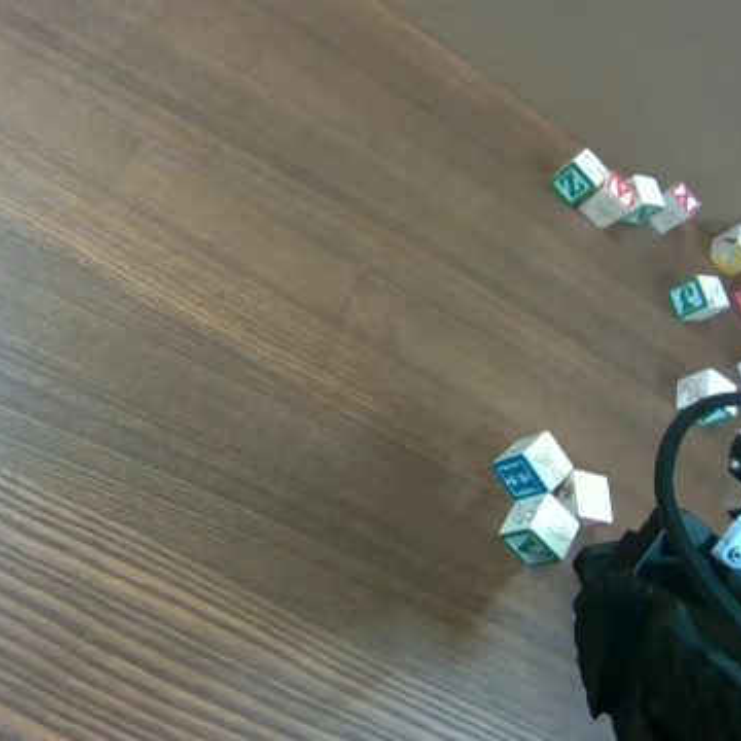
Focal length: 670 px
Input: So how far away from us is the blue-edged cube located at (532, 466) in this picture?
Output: Close to 15.9 inches.
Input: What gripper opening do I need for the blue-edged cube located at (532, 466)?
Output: Close to 1.6 inches.
